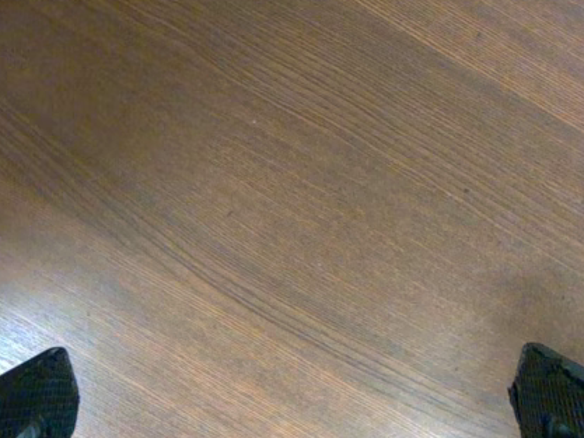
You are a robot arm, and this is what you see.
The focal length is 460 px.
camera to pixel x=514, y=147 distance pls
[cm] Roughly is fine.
38 cm.
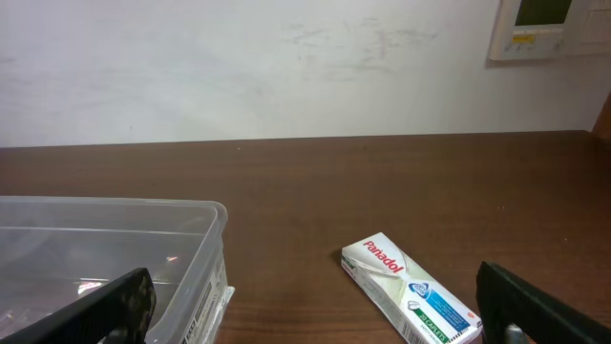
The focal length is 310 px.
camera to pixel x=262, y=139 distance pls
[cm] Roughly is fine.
63 cm.
